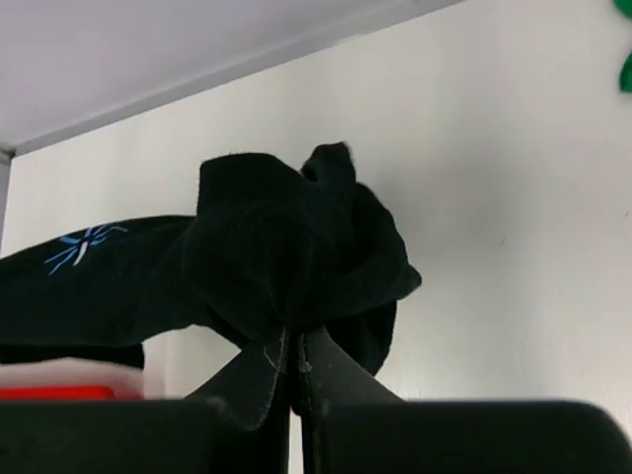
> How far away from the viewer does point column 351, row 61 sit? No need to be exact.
61 centimeters, roughly.
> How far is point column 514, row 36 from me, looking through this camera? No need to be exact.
The camera is 52 centimeters from point column 514, row 36.
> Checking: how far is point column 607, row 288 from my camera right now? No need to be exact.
Estimated at 44 centimeters.
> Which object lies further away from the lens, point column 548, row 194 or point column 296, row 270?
Point column 548, row 194, I'd say.
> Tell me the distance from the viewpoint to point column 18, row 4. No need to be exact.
Estimated at 57 centimeters.
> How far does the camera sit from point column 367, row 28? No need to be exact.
Point column 367, row 28 sits about 61 centimeters away.
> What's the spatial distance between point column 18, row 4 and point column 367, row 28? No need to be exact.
It's about 42 centimeters.
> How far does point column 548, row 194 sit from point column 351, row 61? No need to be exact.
Looks like 28 centimeters.
